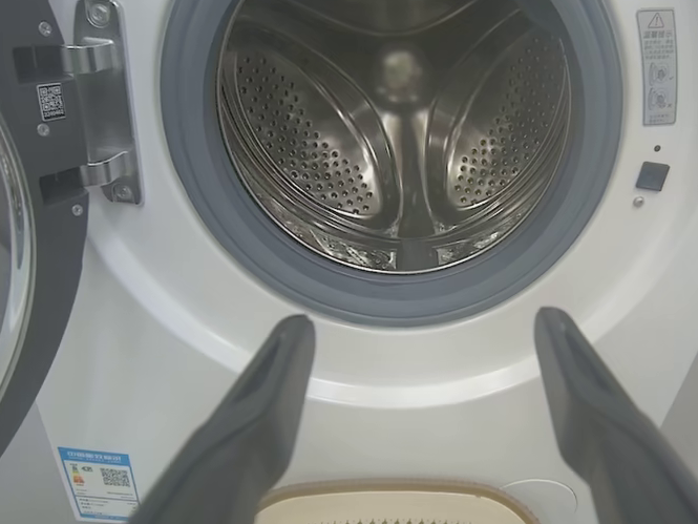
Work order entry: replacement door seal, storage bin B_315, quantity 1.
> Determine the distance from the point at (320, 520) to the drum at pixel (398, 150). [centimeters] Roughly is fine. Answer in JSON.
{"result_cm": 46}
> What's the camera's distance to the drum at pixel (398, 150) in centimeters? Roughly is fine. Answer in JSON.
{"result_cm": 71}
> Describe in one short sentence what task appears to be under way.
The gripper seems to be loading or unloading a front-loading appliance.
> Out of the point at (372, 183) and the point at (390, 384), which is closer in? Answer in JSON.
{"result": "point at (390, 384)"}
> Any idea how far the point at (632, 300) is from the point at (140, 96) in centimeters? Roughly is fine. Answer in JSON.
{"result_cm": 41}
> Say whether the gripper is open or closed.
It is open.
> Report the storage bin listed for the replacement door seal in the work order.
The replacement door seal is listed in storage bin B_315.
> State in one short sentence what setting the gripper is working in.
The gripper is right in front of a white washing machine.
